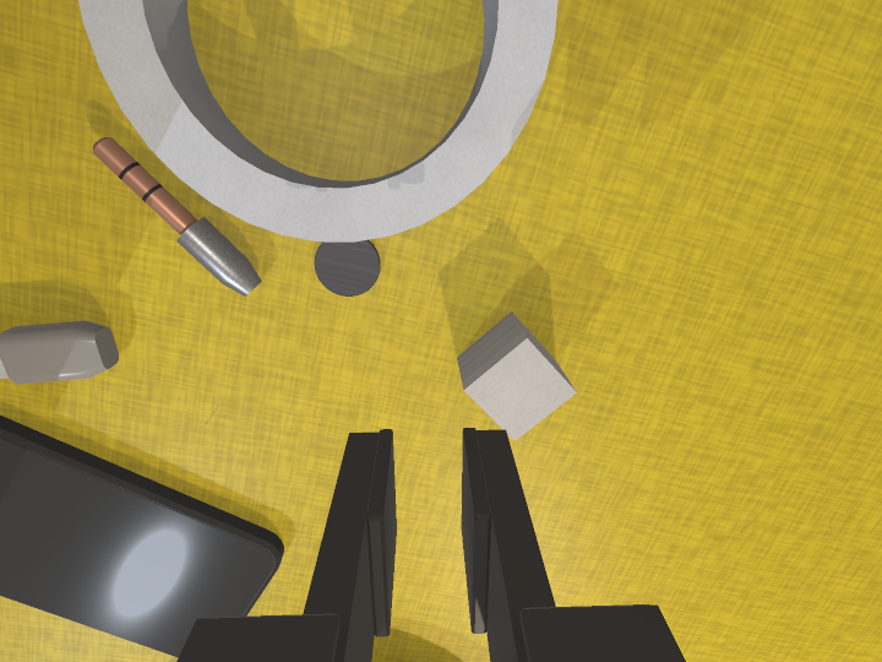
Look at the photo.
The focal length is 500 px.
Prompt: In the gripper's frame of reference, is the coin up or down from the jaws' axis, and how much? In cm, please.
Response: Up 2.7 centimetres

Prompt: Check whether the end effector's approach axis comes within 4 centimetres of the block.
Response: Yep

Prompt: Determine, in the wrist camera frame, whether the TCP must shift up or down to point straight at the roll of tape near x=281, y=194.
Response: Up

